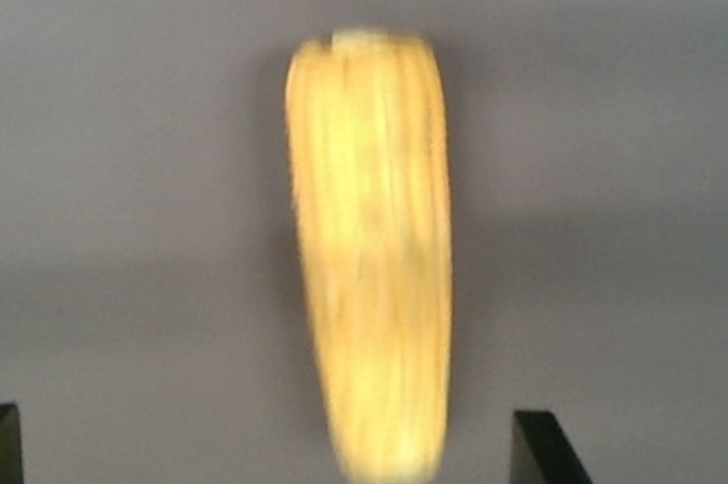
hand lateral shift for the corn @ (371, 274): right: 25 millimeters
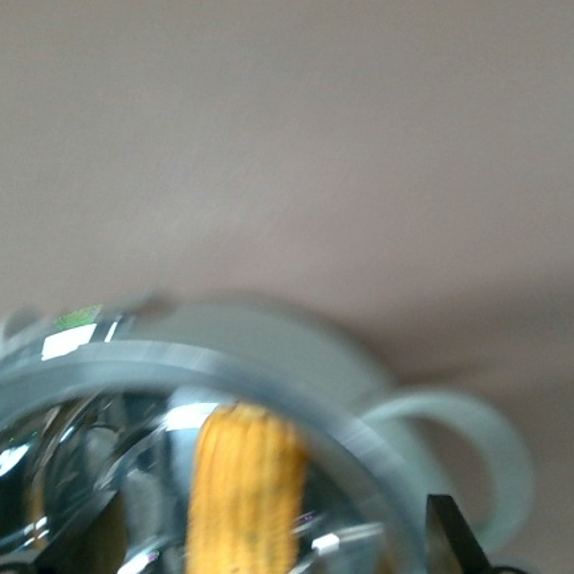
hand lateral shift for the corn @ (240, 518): left: 17 millimeters
